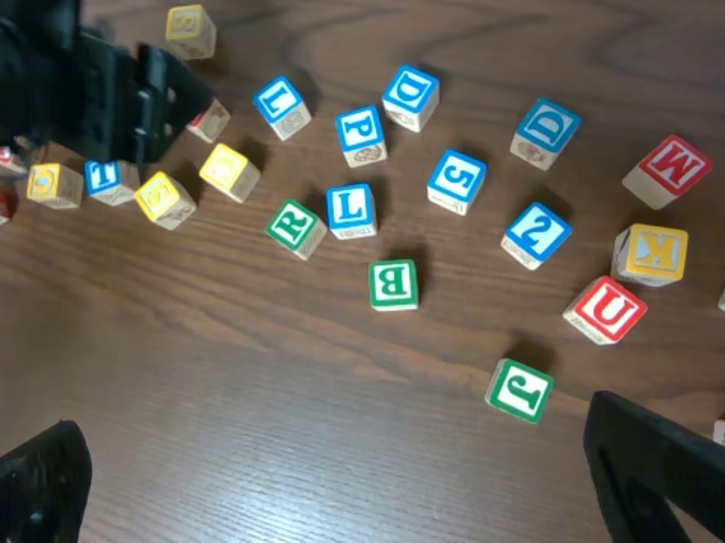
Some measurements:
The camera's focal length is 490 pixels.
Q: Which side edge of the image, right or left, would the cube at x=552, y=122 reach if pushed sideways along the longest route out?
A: left
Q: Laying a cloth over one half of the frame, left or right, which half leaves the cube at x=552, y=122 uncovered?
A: left
